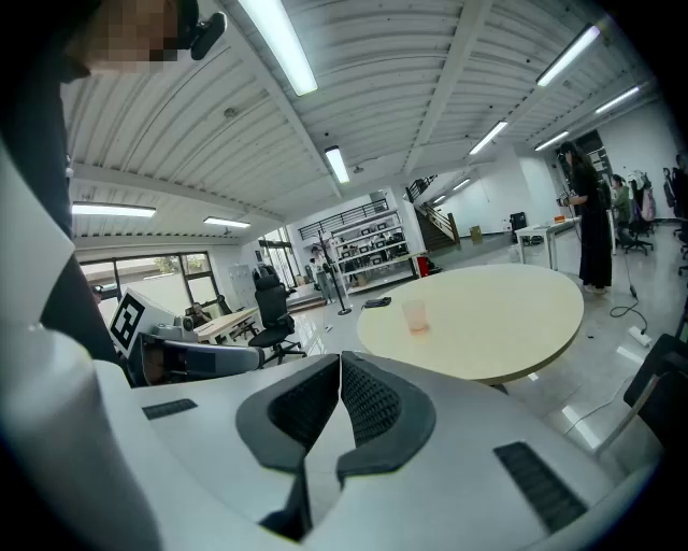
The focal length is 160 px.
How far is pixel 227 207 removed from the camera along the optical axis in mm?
2580

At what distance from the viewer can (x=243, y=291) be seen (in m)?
4.314

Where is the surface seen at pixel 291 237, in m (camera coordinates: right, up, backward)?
(-1.567, 1.007, -5.000)

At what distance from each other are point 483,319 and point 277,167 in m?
3.125

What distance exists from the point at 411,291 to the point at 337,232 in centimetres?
340.6

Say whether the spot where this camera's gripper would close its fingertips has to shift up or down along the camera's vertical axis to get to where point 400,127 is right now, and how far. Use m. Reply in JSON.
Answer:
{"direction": "up", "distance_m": 2.446}

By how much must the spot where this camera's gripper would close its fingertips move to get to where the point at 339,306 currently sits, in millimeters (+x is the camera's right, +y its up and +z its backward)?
(-38, -834, -3684)

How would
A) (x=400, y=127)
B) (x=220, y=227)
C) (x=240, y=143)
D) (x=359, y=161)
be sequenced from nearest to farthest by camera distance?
1. (x=240, y=143)
2. (x=400, y=127)
3. (x=359, y=161)
4. (x=220, y=227)

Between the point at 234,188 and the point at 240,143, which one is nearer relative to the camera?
the point at 240,143

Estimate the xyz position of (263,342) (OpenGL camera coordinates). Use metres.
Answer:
(-0.880, -0.844, -1.656)

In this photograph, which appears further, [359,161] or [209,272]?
[209,272]

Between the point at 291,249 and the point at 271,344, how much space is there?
3789 mm

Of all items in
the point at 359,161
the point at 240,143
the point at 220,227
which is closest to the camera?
the point at 240,143

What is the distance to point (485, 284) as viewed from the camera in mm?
644

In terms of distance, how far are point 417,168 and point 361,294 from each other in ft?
12.528

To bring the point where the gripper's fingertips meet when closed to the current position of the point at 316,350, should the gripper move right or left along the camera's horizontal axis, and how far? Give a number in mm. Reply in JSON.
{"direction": "left", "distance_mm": 335}

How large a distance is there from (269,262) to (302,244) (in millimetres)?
1215

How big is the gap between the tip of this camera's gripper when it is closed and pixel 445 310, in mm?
649

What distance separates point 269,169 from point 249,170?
32.5 centimetres

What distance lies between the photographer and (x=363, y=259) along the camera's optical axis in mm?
4277

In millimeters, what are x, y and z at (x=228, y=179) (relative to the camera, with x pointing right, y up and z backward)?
(-1818, 1449, -2111)

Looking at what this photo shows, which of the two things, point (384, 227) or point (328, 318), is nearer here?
point (328, 318)

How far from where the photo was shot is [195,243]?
10.596 feet

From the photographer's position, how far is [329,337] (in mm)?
2393

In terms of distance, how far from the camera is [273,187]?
2.969m

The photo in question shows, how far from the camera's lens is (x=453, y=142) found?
97.21 inches

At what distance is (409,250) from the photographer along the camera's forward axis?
412.1 centimetres
